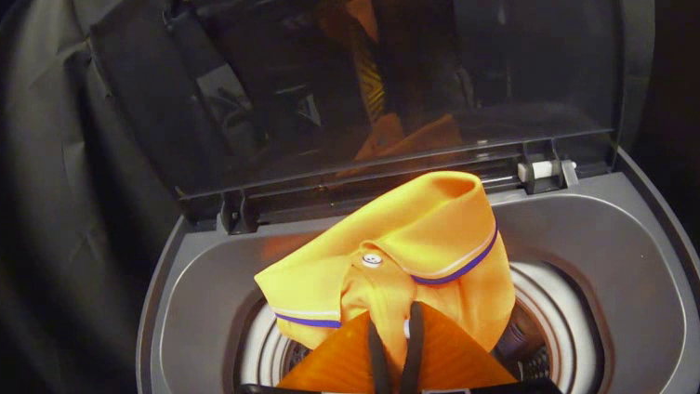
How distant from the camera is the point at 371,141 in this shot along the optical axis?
0.205 meters

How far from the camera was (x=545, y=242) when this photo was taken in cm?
20.9

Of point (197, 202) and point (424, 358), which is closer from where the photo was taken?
point (424, 358)

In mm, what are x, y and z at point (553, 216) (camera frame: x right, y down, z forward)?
(150, 18, 191)

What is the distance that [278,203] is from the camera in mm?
244

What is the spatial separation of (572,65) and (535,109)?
0.046 m

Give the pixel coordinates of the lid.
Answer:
[389, 49]

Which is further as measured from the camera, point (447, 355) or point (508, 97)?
point (508, 97)

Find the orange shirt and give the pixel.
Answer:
(397, 242)

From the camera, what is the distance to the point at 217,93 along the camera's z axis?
18.9cm

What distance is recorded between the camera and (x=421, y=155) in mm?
205

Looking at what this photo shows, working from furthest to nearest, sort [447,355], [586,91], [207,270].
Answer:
[207,270], [586,91], [447,355]

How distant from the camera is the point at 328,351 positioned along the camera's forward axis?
4.00 inches

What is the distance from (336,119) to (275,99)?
1.72 inches

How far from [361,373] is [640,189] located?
0.220 meters

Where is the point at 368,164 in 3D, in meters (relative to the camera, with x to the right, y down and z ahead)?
(0.013, -0.027, 0.215)

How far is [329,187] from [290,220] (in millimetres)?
45

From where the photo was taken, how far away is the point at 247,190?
0.240m

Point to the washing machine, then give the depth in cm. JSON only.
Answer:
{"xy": [628, 254], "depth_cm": 13.7}

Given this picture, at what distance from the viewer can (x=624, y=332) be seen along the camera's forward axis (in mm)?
123
